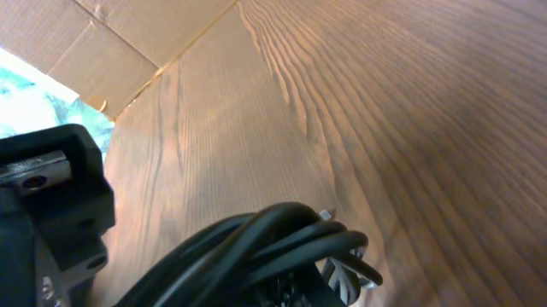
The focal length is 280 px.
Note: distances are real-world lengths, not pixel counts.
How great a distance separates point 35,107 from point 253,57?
2.124 feet

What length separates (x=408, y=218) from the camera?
18.6 cm

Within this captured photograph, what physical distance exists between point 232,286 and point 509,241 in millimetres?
164

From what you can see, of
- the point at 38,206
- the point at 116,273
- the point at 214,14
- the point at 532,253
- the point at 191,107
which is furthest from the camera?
the point at 214,14

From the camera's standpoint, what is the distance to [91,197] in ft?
0.33

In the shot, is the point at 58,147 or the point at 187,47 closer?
the point at 58,147

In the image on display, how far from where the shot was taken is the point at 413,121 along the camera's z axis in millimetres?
220

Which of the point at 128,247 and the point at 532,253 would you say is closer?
the point at 532,253

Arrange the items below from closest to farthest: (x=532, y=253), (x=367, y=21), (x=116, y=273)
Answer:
1. (x=532, y=253)
2. (x=367, y=21)
3. (x=116, y=273)

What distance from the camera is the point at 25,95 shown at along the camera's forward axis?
2.280 feet

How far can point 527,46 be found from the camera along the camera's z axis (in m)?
0.20

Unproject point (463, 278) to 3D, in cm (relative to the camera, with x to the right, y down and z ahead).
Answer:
(10.7, 7.0, 15.3)

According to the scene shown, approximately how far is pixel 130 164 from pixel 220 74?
0.819 ft

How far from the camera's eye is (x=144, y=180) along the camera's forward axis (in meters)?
0.46

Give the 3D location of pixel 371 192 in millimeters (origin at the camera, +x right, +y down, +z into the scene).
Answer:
(77, 31, 211)

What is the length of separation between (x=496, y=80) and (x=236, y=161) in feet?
0.83

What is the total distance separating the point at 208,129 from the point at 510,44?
34.8cm

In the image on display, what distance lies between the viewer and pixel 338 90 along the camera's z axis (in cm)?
29.1

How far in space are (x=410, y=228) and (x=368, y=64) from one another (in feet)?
0.57

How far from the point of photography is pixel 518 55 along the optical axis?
7.75 inches

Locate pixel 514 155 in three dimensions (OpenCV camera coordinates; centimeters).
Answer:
(14.8, 0.2, 16.8)

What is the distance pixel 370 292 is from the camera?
0.579ft
